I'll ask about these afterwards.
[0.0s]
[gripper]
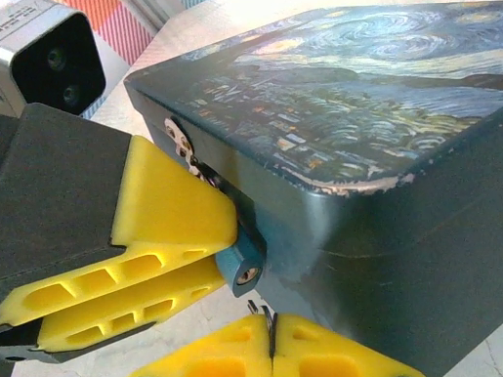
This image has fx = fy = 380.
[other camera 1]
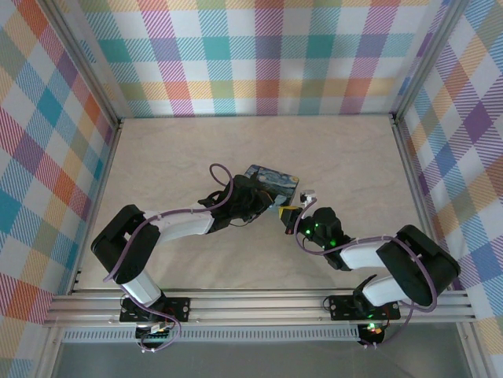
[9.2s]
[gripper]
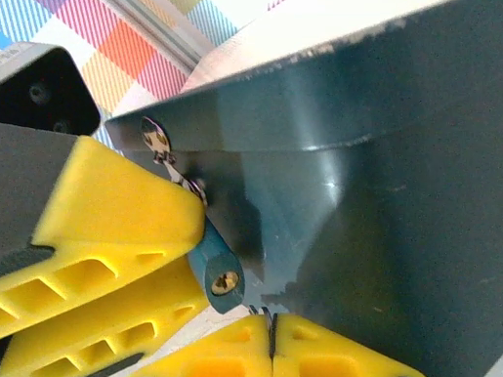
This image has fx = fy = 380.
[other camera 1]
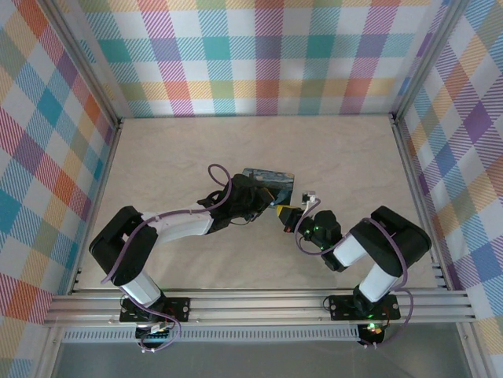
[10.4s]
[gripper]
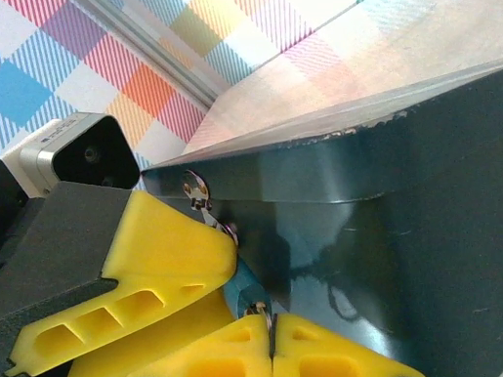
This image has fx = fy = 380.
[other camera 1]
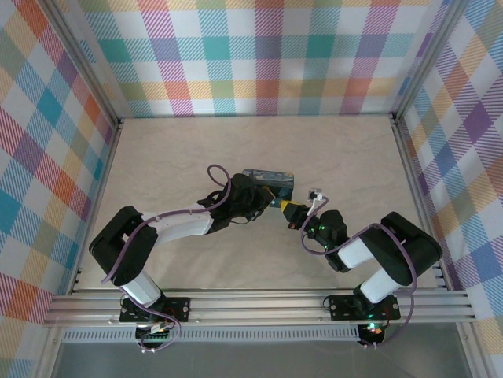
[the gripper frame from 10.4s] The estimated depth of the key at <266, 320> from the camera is 3.4 inches.
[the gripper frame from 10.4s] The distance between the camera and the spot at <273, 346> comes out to 2.9 inches.
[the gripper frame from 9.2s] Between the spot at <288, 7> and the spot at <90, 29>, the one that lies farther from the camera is the spot at <90, 29>.
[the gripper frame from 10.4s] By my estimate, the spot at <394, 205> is 3.5 inches from the camera.
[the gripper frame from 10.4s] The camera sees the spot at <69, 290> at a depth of 3.8 inches.
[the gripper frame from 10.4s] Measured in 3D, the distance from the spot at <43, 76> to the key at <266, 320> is 30.5 inches.
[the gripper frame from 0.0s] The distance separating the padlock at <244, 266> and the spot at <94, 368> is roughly 8.5 inches.
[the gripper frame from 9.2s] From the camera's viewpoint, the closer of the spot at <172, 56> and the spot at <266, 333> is the spot at <266, 333>.
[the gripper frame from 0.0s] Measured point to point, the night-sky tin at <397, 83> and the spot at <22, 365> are 14.7 inches apart.
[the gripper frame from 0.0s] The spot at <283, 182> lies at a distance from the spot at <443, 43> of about 3.0 inches.
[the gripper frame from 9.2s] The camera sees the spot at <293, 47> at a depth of 17.4 inches.
